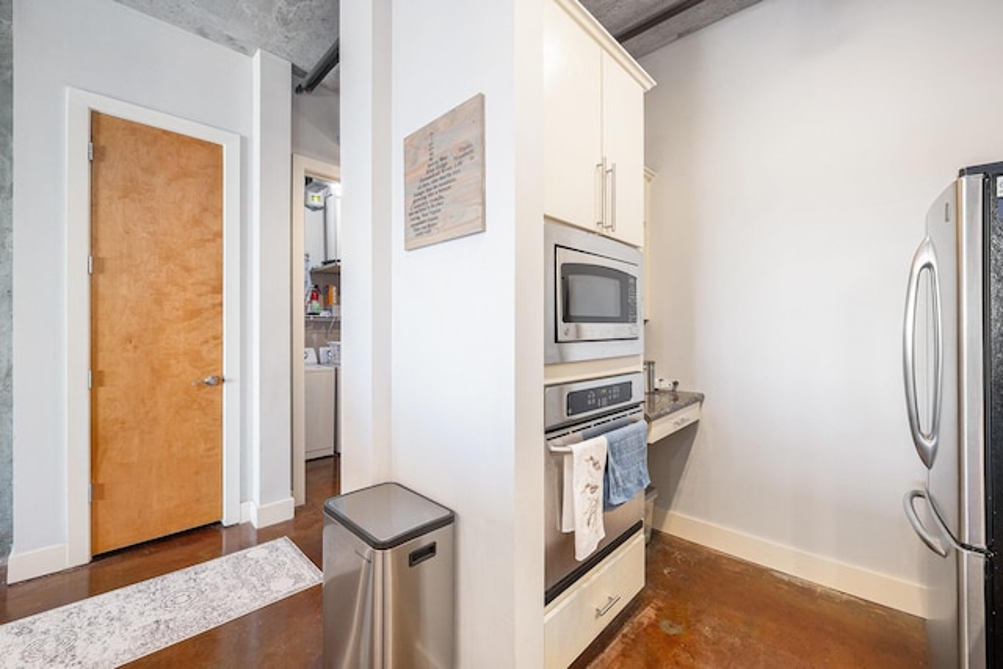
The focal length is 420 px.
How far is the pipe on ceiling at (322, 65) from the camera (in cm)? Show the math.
Edge pixels: (339, 42), (295, 92)
Real size ≈ 43.8 cm
Apparent size = √((339 − 295)² + (92 − 42)²) = 67 px
Depth = focal length × real size ÷ apparent size = 420 × 43.8 ÷ 67 = 274.6 cm
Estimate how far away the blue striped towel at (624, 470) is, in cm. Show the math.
Edge pixels: (626, 425), (626, 502)
Real size ≈ 30.9 cm
Apparent size = 502 − 425 = 77 px
Depth = focal length × real size ÷ apparent size = 420 × 30.9 ÷ 77 = 168.5 cm
